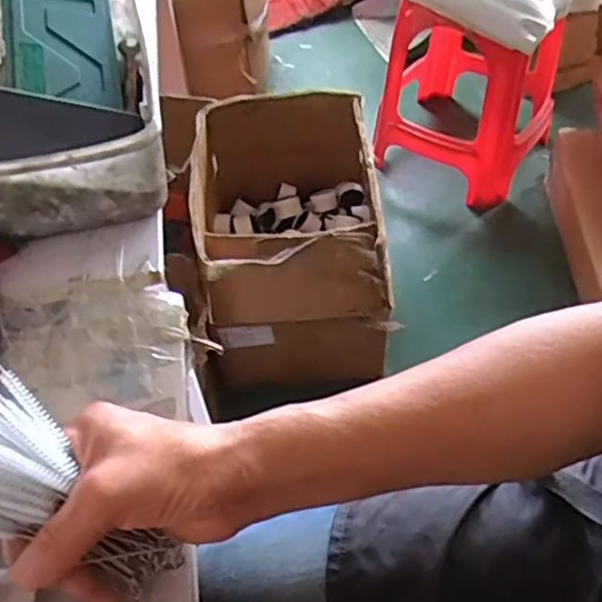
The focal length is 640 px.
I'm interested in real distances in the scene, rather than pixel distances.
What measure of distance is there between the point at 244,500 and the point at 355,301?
0.792 m

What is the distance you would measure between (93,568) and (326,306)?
0.803m

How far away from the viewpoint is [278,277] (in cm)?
107.6

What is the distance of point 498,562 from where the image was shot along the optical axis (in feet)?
1.474

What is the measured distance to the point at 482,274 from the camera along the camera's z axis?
143.2cm

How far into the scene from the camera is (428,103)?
1.977 meters

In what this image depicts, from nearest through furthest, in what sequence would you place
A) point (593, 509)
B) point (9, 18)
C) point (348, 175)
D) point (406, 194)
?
point (593, 509)
point (9, 18)
point (348, 175)
point (406, 194)

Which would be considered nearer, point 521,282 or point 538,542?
point 538,542

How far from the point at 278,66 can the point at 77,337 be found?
1824mm

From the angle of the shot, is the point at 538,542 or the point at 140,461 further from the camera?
the point at 538,542

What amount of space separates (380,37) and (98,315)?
1.905 meters

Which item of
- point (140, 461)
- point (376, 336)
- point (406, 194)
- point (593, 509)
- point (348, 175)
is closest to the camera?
point (140, 461)

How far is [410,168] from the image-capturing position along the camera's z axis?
1.619m

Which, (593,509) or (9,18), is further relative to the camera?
(9,18)

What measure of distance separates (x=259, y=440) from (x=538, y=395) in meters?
0.148

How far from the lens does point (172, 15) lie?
1554mm

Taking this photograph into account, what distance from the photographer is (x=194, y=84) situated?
1.657 meters

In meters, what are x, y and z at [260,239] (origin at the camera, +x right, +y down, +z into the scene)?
(-0.065, -0.098, 1.019)

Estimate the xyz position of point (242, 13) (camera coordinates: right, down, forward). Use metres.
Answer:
(-0.151, -0.741, 1.663)

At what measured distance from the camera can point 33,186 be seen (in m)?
0.458

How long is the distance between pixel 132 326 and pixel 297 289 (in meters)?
0.640

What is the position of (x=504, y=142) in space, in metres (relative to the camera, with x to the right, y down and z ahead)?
(0.464, -0.362, 1.467)

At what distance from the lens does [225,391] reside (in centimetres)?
123.3
